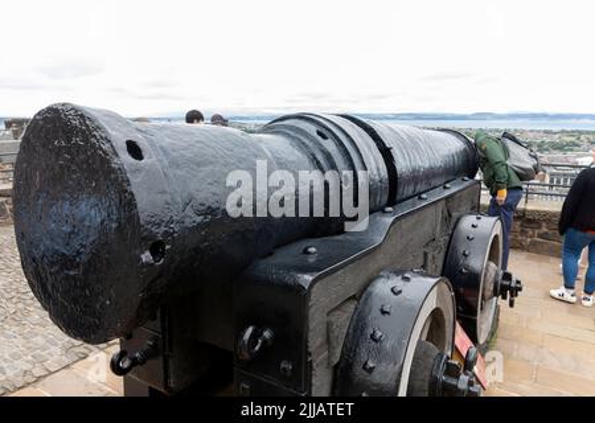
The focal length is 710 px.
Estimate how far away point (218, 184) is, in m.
3.553
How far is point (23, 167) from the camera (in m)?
3.546
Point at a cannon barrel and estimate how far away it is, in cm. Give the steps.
Position in the image: (177, 194)
Edge pixels: (19, 238), (467, 139)
Size in the image = √((467 - 19)² + (238 - 139)²) = 459 px
Physical size ≈ 221.8 cm
Distance from the camera = focal length · physical size / size in the image = 710 · 221.8 / 459 = 343.1 cm
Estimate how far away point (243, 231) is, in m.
3.675
